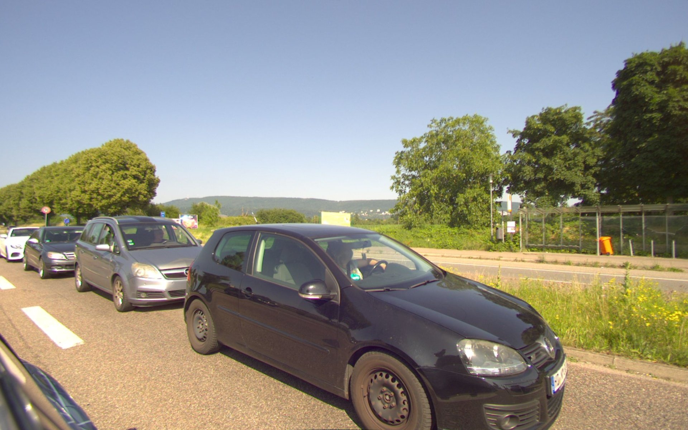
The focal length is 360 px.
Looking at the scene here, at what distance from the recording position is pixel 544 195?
2637 cm

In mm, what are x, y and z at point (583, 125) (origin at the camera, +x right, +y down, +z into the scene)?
(17291, -6067, 25220)

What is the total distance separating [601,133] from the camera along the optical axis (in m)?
32.3

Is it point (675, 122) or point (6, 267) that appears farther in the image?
point (675, 122)

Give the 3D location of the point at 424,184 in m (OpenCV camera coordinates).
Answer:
(6.67, -2.22, 27.64)

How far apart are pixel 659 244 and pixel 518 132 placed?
41.2ft

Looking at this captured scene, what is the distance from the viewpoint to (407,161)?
33032 mm

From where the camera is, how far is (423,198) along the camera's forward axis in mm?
29011

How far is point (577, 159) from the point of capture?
80.1ft

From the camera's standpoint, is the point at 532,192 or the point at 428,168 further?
the point at 428,168

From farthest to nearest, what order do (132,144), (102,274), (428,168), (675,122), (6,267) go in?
1. (132,144)
2. (428,168)
3. (675,122)
4. (6,267)
5. (102,274)

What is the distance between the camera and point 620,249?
19.5 meters

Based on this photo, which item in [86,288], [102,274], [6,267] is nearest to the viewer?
[102,274]

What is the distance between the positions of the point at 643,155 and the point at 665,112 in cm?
262

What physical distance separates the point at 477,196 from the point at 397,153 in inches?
362

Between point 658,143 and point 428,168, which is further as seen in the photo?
point 428,168

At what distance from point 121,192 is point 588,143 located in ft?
214

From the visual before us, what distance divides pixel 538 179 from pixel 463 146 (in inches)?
234

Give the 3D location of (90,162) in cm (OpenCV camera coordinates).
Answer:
(-4243, -854, 6106)

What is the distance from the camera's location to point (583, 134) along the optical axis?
25485mm

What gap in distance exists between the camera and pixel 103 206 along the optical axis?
58576mm

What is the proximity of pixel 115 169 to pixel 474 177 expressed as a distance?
6102 cm

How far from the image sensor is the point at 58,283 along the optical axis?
912 centimetres
